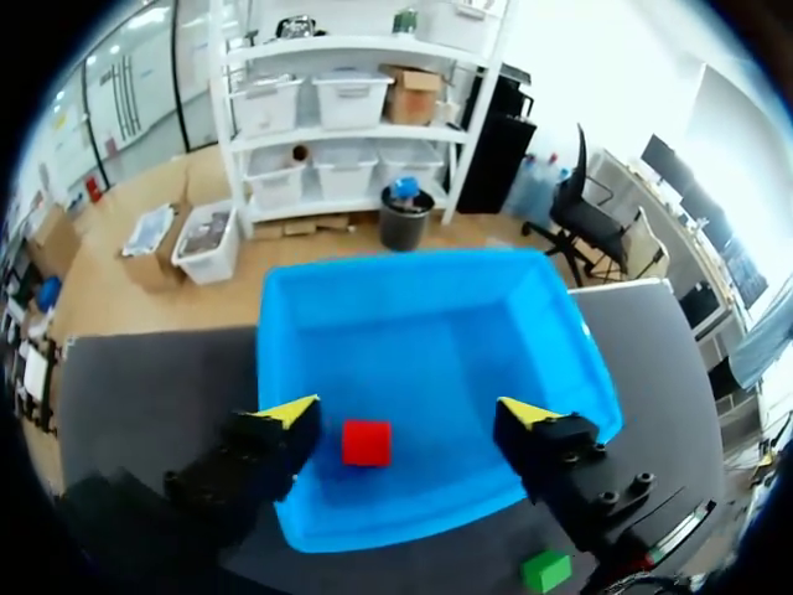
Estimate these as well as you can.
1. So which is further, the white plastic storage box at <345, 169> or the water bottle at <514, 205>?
the water bottle
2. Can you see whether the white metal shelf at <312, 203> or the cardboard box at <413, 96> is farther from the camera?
the white metal shelf
